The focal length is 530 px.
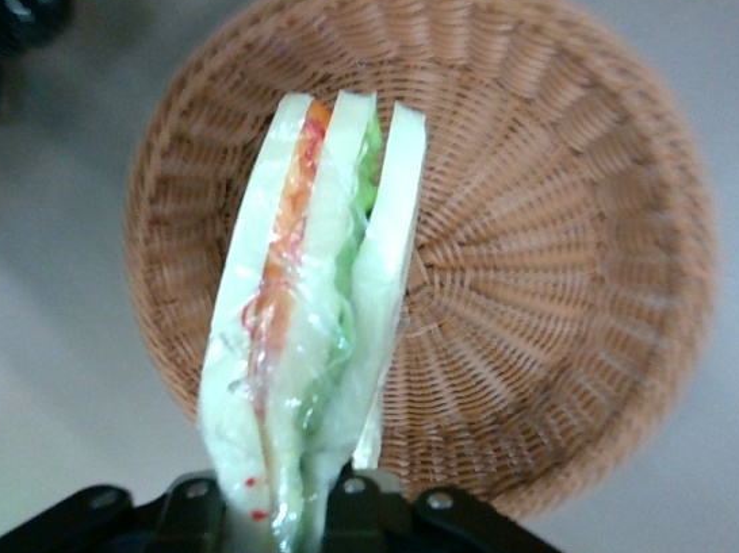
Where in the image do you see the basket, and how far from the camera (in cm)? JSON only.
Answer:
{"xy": [561, 262], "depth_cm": 28.1}

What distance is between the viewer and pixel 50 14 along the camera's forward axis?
0.294 meters

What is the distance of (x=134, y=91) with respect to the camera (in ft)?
1.029

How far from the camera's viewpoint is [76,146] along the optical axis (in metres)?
0.332

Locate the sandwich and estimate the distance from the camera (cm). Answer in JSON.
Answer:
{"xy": [317, 290], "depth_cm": 12.4}

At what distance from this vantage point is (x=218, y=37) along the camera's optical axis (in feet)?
0.796

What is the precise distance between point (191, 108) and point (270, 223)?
16.3 centimetres

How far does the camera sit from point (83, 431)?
1.312ft

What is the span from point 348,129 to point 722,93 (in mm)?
218

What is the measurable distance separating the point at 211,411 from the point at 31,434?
389 mm

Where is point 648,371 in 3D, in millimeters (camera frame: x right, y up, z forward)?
(132, -45, 251)

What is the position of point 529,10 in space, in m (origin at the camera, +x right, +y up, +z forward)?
(0.066, 0.110, 0.215)

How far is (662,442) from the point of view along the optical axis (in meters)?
0.314

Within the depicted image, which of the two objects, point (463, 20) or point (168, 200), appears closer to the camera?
point (463, 20)

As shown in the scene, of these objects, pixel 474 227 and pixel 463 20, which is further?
pixel 474 227

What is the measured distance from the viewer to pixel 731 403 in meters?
0.300

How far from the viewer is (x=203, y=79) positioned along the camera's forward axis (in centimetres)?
24.9

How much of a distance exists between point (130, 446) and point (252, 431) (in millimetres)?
336

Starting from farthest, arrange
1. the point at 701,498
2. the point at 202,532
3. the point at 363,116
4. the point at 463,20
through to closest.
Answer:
the point at 701,498 → the point at 463,20 → the point at 363,116 → the point at 202,532
